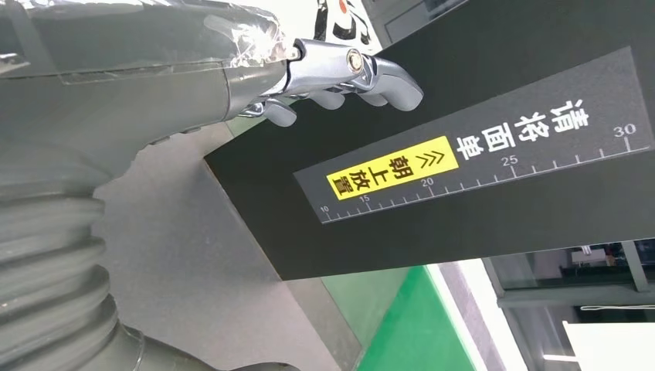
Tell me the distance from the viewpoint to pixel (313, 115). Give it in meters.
0.205
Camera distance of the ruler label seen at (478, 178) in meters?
0.171
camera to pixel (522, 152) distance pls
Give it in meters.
0.155
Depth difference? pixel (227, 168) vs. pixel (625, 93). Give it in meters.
0.139
